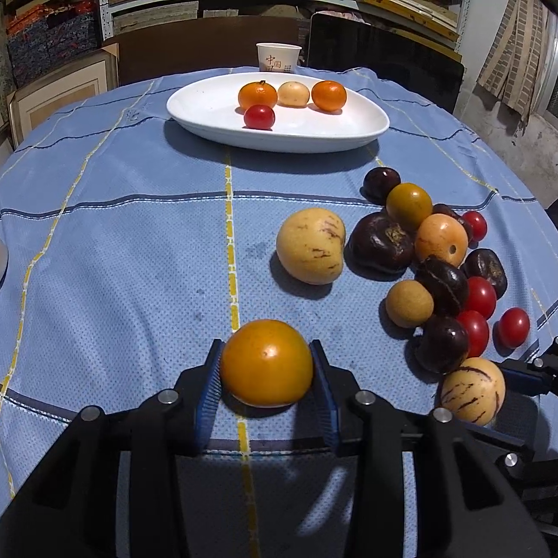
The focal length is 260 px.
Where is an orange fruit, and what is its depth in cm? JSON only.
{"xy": [265, 365], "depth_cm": 9.2}
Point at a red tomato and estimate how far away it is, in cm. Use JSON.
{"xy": [473, 320], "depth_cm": 11.9}
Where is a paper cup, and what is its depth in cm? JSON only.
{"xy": [275, 57], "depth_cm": 29.8}
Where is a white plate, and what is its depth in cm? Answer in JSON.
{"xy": [204, 107], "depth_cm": 27.5}
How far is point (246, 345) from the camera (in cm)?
9.7
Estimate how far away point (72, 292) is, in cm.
13.8
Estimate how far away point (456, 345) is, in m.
0.105
